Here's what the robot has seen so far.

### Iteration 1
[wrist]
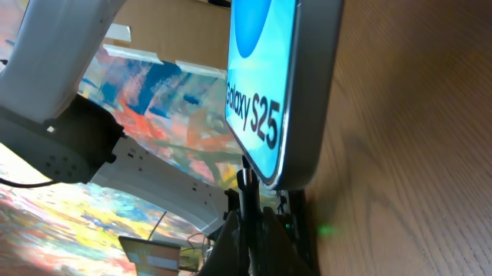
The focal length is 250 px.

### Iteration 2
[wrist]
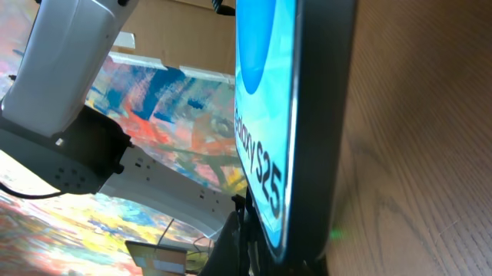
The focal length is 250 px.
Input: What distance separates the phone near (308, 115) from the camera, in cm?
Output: 3.5
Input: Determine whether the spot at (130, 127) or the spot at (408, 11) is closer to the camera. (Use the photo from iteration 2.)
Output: spot at (408, 11)
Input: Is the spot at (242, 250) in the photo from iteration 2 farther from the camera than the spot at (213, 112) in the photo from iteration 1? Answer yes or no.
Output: No
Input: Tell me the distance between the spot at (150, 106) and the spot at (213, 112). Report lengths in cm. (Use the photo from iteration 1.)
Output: 25.2
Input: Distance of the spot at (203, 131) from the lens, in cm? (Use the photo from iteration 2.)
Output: 108.1
